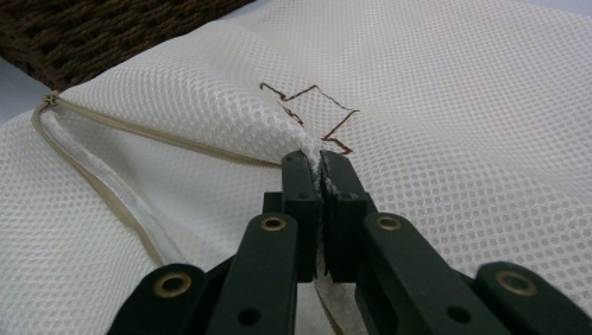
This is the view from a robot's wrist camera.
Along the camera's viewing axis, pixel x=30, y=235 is 14 centimetres out.
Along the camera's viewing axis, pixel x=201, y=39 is 21 centimetres out.
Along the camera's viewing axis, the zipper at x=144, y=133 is 16 centimetres out.
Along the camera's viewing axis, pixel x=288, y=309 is 5 centimetres out.
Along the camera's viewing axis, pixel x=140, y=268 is 12 centimetres out.
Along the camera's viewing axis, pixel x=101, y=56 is 22 centimetres out.
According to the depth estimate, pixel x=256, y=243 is 7 centimetres from the camera.
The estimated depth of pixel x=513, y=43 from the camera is 22 centimetres.
